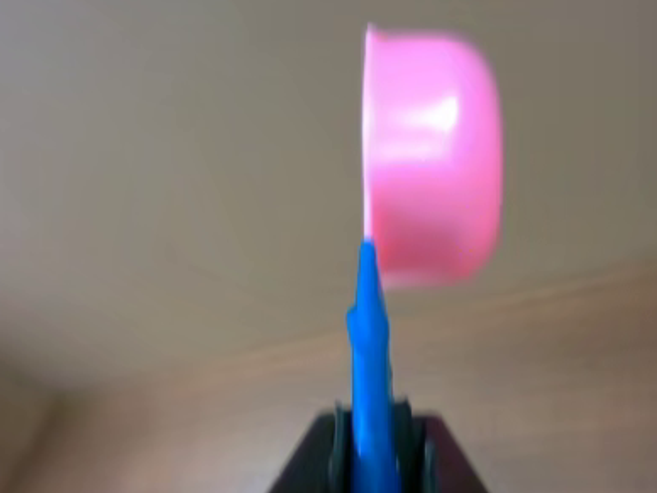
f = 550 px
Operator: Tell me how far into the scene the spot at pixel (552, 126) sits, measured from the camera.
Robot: 46.9 centimeters
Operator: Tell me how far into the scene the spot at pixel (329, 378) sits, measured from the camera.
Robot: 69.3 centimeters
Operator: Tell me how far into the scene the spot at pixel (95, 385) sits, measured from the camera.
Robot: 99.3 centimeters
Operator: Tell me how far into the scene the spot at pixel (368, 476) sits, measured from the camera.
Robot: 7.4 centimeters
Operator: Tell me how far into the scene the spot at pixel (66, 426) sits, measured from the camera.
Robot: 97.5 centimeters
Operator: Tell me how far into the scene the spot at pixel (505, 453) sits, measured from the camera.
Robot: 50.1 centimeters
